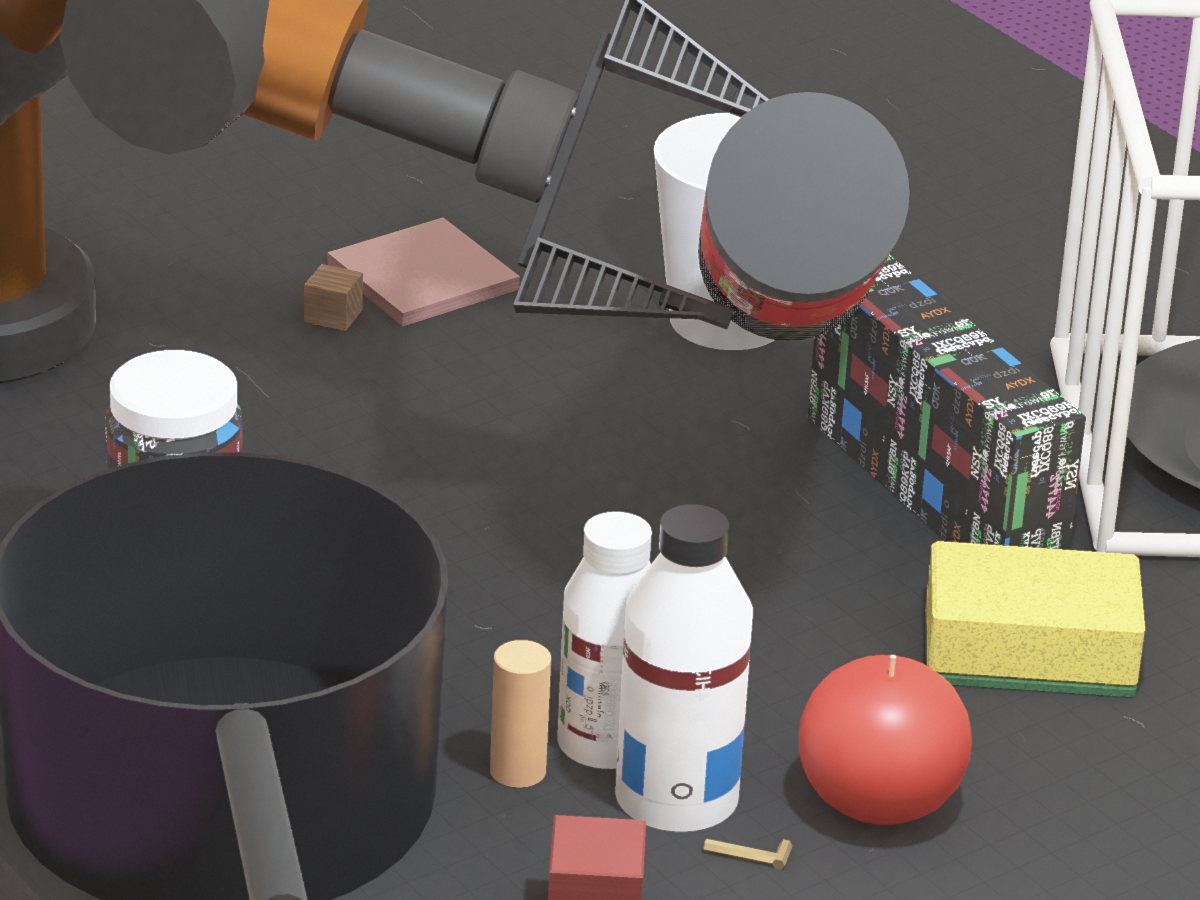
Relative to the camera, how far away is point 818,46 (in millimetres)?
2565

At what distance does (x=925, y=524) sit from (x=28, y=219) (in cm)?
48.9

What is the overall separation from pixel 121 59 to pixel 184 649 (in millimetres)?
277

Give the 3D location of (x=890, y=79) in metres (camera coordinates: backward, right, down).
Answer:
(-2.533, 0.173, -0.221)

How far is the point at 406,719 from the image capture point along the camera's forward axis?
6.031 feet

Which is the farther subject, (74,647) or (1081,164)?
(1081,164)

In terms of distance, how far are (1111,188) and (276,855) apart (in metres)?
0.654

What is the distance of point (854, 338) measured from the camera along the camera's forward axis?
2144 mm

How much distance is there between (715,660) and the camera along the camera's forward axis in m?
1.859

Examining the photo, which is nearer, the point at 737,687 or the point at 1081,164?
the point at 737,687

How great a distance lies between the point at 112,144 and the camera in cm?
242.4

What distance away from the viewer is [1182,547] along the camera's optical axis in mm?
2102

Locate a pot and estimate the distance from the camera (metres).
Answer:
[220,628], 1.990 metres

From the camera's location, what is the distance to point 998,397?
206.0 centimetres

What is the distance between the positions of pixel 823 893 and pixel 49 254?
0.617m

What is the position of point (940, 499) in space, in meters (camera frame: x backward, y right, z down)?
(-2.108, 0.169, 0.025)

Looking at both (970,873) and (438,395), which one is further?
(438,395)

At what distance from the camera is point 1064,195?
7.944ft
